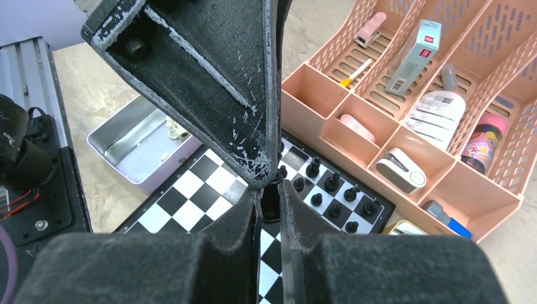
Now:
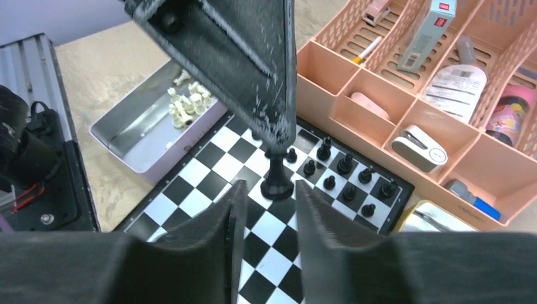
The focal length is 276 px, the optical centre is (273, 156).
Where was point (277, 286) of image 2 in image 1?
[263, 297]
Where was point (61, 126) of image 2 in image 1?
[57, 132]
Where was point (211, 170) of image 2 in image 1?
[204, 182]
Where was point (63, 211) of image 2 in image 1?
[57, 217]
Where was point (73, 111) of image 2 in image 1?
[69, 117]
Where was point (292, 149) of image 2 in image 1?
[282, 166]
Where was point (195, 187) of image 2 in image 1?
[188, 199]
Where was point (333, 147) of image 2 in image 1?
[322, 165]
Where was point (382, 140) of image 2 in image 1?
[367, 160]
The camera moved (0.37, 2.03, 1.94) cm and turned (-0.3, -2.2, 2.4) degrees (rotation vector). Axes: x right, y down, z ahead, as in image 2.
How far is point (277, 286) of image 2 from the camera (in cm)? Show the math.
Match in image 1: (263, 297)
Lens distortion: small
Corrected for the turn = (263, 297) rotated by (0.3, 2.2, -2.4) degrees = (279, 295)
Parallax in y = 295 - 286 = 9 px, too small to triangulate
Depth by eye ≈ 31.0 cm
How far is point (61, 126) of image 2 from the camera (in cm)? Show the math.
Match in image 1: (57, 132)
Lens distortion: small
Corrected for the turn = (57, 132) rotated by (0.3, 2.2, -2.4) degrees = (73, 140)
Parallax in y = 140 - 126 = 14 px
Pixels from centre = 140 - 156 = -16 px
Depth = (focal length * move down - pixels from centre * move ahead) / parallax = (276 * 2.03 - (-16) * 1.94) / 14 = (560.28 - (-31.04)) / 14 = 591.32 / 14 = 42.2 cm
